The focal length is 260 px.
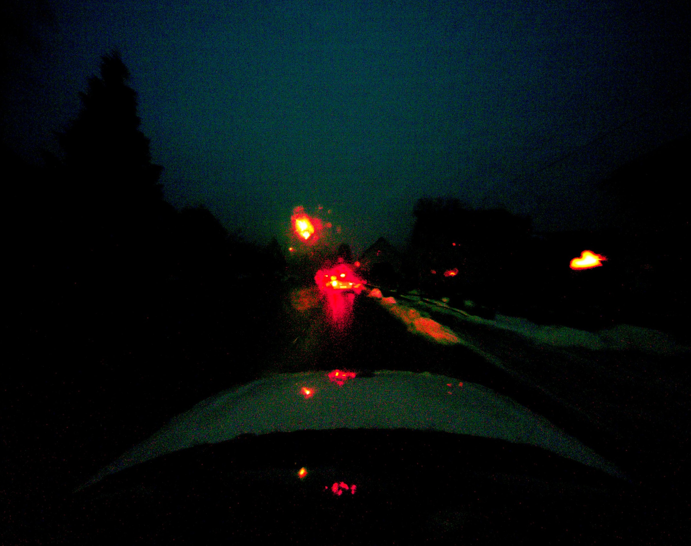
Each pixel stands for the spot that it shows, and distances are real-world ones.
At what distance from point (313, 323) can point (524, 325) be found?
6294mm

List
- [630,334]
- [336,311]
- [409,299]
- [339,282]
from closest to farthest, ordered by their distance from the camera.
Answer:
[630,334] → [336,311] → [409,299] → [339,282]

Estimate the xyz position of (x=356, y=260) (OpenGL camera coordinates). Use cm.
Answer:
(91, 172, -3984)

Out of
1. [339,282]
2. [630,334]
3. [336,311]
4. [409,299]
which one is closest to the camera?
[630,334]

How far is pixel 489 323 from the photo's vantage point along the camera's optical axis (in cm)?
736

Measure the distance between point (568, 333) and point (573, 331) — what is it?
0.13m

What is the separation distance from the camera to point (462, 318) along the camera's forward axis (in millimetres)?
8427

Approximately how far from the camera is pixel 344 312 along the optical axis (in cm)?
1002

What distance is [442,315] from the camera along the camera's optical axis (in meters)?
9.00

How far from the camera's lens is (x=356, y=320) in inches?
328

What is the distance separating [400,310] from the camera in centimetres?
909

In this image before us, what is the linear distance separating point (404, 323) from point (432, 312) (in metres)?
2.60

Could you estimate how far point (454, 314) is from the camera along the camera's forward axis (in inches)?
355

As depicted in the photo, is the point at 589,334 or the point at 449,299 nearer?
the point at 589,334

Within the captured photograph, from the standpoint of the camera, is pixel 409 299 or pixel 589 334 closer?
pixel 589 334

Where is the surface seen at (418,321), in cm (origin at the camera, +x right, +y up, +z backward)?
(179, -131, -681)

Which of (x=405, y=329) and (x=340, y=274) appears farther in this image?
(x=340, y=274)

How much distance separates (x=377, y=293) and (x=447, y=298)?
596 cm

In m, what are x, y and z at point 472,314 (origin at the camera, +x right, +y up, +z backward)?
(4.05, -1.41, -8.60)

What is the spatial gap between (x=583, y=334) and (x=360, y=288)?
1902 centimetres

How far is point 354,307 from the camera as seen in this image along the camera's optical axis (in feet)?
37.5

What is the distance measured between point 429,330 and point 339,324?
2845 millimetres

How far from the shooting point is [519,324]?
25.1ft
